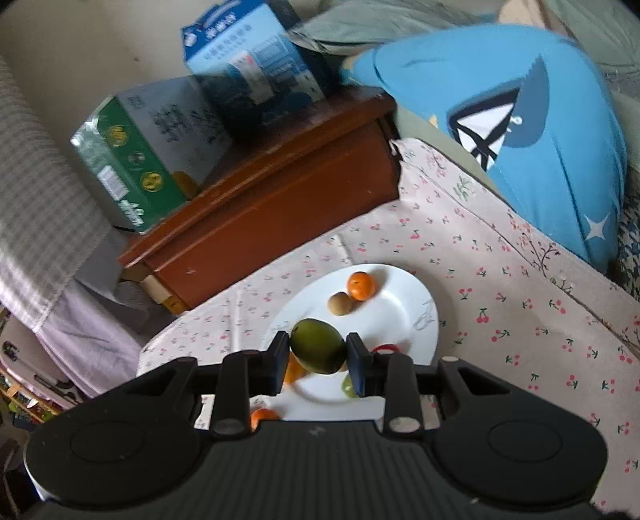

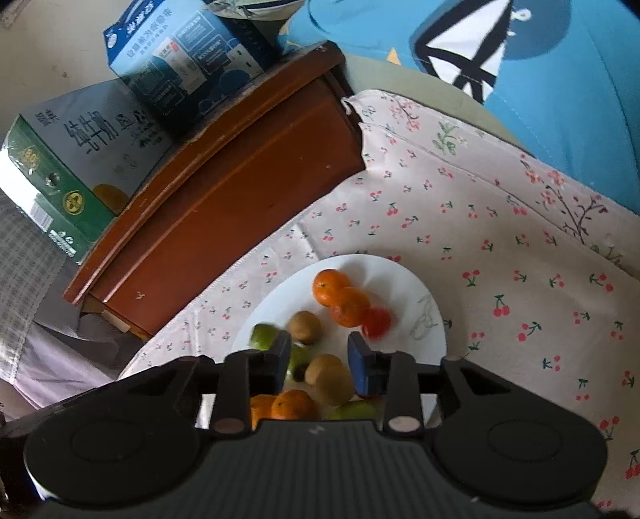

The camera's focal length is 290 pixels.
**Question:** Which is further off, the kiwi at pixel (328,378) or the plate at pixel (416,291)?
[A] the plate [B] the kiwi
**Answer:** [A]

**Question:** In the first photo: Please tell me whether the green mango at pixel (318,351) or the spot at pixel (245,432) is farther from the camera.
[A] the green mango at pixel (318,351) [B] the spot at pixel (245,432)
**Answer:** [A]

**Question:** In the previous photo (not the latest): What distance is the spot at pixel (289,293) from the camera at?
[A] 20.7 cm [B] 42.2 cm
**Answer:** [B]

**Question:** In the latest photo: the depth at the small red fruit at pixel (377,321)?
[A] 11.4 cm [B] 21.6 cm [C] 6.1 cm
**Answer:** [B]

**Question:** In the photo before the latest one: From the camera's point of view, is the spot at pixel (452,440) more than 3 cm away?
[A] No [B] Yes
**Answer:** [B]

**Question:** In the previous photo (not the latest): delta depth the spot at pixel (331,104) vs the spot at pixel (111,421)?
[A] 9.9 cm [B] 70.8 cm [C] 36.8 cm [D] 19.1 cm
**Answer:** [C]

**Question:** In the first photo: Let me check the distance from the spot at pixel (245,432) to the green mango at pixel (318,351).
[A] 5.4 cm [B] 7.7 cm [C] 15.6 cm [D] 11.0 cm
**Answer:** [B]

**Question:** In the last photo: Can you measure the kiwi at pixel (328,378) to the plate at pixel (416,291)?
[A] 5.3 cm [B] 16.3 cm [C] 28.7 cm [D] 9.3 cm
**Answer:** [D]

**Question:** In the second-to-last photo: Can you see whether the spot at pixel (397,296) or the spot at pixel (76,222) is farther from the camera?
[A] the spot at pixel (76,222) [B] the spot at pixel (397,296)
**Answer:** [A]

